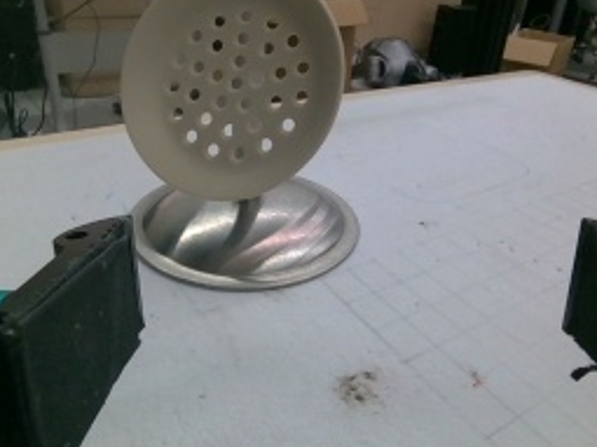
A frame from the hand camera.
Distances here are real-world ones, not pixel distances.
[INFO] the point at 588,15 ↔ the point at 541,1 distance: 13.4 inches
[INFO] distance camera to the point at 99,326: 3.2 inches
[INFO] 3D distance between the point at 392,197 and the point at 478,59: 54.0 inches
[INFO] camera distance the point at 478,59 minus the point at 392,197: 46.6 inches
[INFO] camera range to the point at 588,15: 136.8 inches
